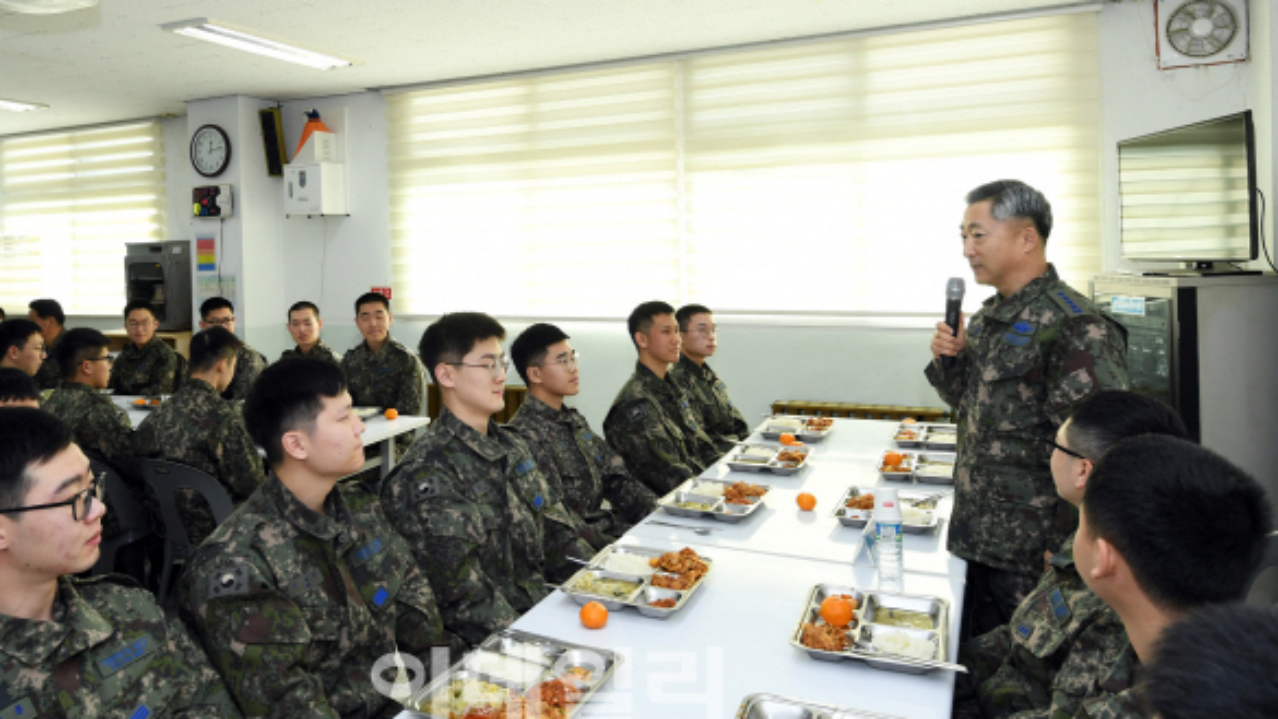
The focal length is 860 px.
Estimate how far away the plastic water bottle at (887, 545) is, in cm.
224.2
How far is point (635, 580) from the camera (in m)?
2.051
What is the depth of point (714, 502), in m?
2.810
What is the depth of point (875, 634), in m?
1.883
